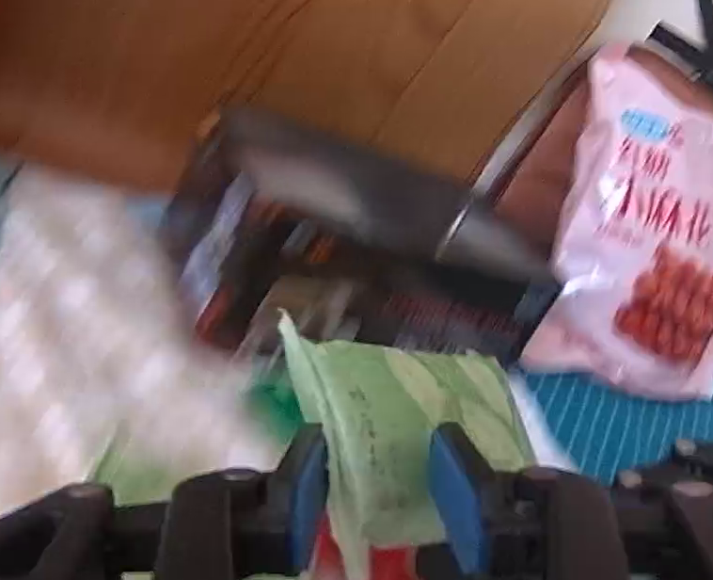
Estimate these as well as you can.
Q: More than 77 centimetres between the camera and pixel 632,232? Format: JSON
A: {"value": false}
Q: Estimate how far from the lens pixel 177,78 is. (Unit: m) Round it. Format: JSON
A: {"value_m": 0.41}
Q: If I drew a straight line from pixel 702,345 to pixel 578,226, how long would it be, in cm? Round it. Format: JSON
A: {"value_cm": 14}
